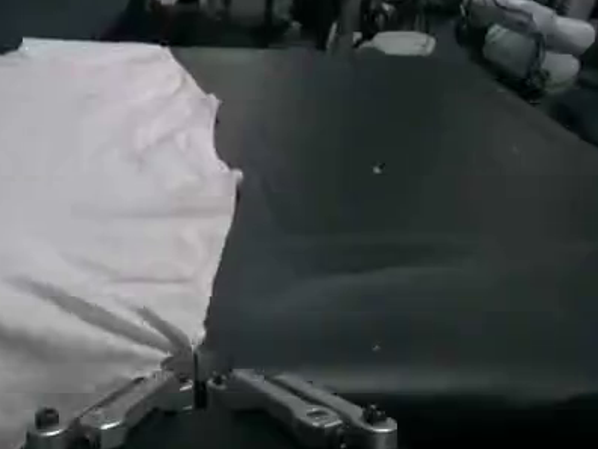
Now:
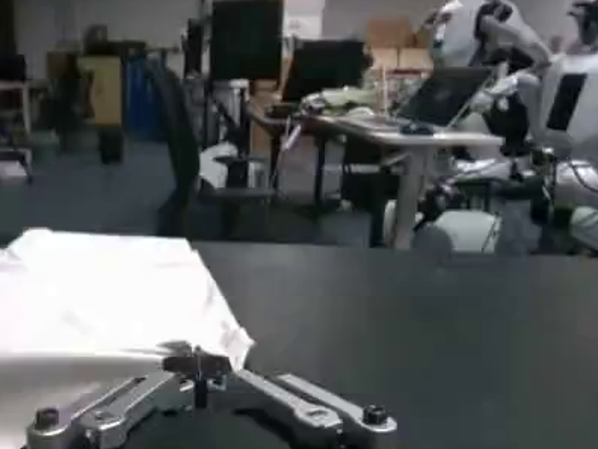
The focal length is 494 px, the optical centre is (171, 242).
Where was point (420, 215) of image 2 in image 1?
[359, 34]
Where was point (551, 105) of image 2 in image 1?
out of view
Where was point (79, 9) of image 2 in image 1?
out of view
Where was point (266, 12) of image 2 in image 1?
out of view
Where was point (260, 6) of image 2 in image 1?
out of view
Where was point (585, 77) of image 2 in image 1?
out of view
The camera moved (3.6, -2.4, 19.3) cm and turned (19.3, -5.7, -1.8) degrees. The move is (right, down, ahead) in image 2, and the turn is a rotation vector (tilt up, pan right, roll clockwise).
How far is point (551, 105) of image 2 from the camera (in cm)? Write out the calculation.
Same point in image 1: out of view, so can't triangulate
Depth: about 148.8 cm
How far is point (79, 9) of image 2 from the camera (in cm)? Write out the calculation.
Same point in image 1: out of view, so can't triangulate
Depth: about 665.8 cm
